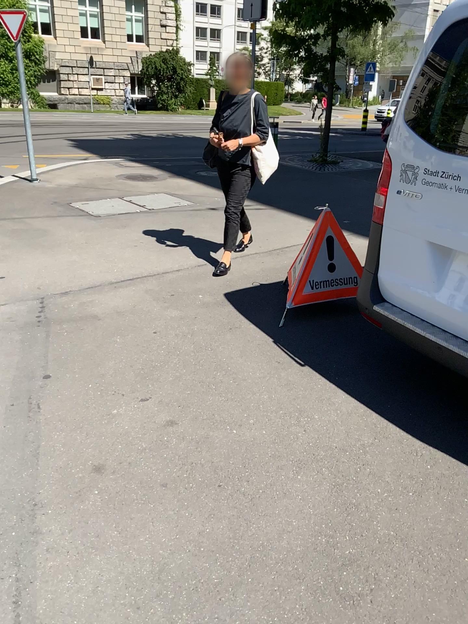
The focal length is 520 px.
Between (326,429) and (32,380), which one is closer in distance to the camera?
(326,429)

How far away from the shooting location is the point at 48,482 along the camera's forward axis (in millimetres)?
1919

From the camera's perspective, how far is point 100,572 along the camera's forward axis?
61.8 inches

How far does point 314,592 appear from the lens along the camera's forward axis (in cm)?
154

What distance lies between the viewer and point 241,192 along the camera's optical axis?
411cm

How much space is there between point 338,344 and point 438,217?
1.12 metres

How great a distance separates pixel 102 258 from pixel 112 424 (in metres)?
2.33

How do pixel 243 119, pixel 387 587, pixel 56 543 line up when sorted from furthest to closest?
1. pixel 243 119
2. pixel 56 543
3. pixel 387 587

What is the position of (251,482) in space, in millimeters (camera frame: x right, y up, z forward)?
(61, -651, 1960)

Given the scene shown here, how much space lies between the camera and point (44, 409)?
92.1 inches

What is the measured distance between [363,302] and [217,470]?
1.16 m

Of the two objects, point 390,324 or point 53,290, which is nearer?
point 390,324

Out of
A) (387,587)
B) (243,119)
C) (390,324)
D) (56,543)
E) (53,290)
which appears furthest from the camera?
(243,119)

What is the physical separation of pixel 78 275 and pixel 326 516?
2.78 meters

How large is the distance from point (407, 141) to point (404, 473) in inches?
55.7

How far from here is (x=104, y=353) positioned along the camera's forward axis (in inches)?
111

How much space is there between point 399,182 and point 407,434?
1121 millimetres

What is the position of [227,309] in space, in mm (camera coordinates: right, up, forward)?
(-55, 4, 3453)

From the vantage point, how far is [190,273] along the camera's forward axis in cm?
411

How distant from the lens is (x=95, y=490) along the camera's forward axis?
6.20 ft

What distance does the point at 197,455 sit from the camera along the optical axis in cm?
209

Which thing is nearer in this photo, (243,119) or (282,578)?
(282,578)

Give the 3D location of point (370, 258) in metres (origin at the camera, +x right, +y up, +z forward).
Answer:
(0.69, 0.26, 2.63)
